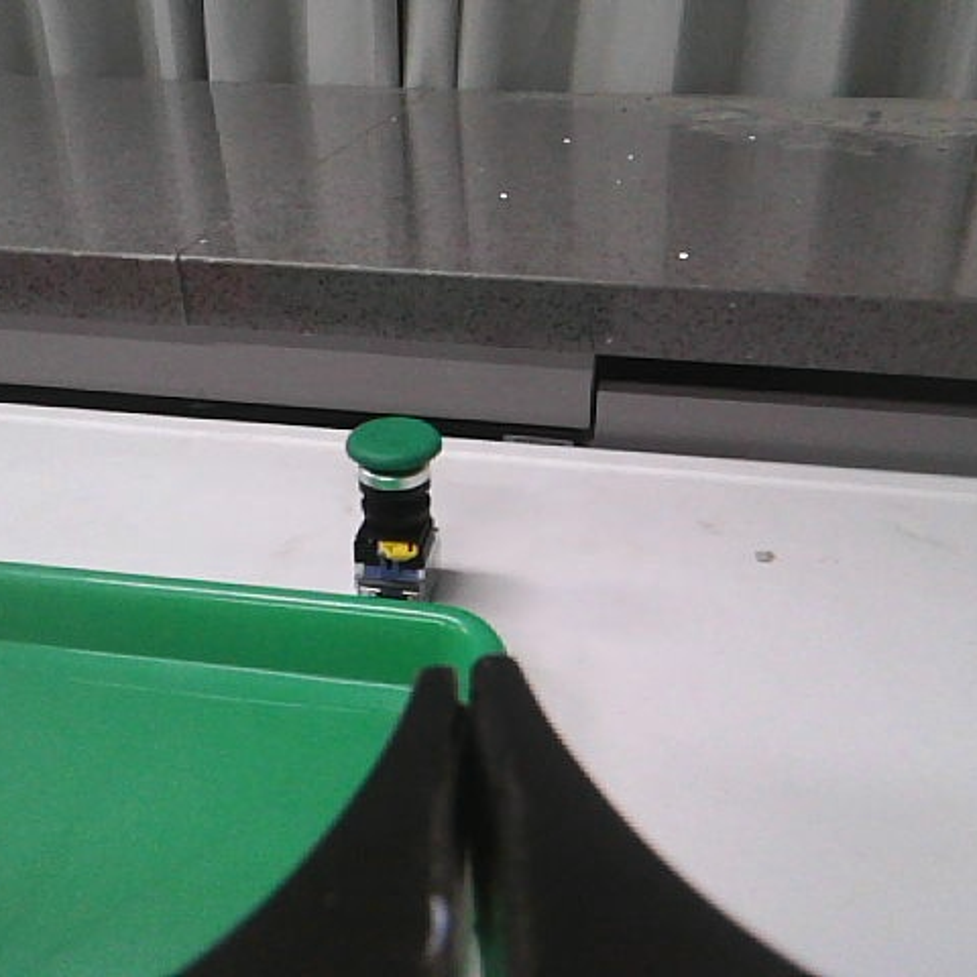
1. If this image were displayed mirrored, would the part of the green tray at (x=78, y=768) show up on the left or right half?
right
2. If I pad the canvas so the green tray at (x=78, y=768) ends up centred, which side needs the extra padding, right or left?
left
